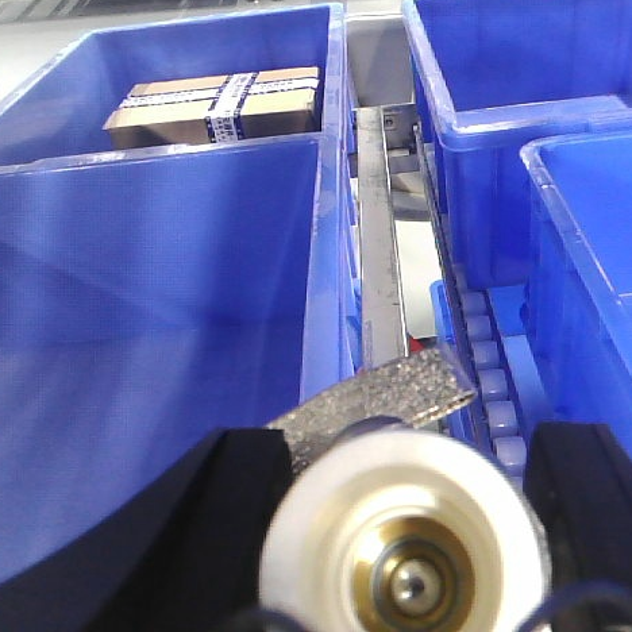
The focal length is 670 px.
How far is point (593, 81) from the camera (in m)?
0.991
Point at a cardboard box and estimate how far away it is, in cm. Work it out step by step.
Position in the image: (253, 104)
Opposite edges: (107, 121), (313, 98)
Apparent size = sqrt((313 - 107)^2 + (121 - 98)^2) = 207 px
True size: about 23.9 cm
Distance from the camera = focal length * true size / apparent size = 670 * 23.9 / 207 = 77.4 cm
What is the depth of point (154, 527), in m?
0.081
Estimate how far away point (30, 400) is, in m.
0.530
